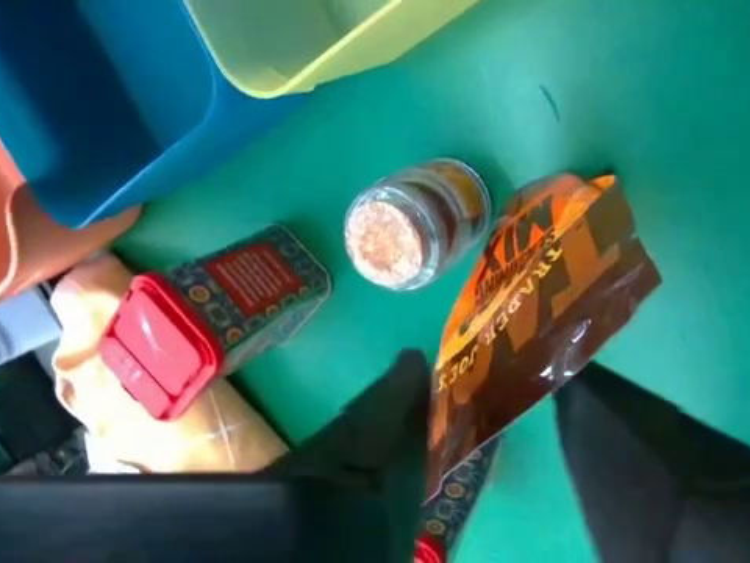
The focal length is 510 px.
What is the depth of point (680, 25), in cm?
16.4
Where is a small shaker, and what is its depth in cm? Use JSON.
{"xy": [414, 219], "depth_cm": 17.0}
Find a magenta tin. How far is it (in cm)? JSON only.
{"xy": [214, 305], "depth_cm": 20.3}
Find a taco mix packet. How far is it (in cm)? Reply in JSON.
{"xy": [547, 305], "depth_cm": 8.2}
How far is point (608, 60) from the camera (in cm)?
17.4
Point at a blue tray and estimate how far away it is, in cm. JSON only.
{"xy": [96, 127], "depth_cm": 25.1}
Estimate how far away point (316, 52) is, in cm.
18.3
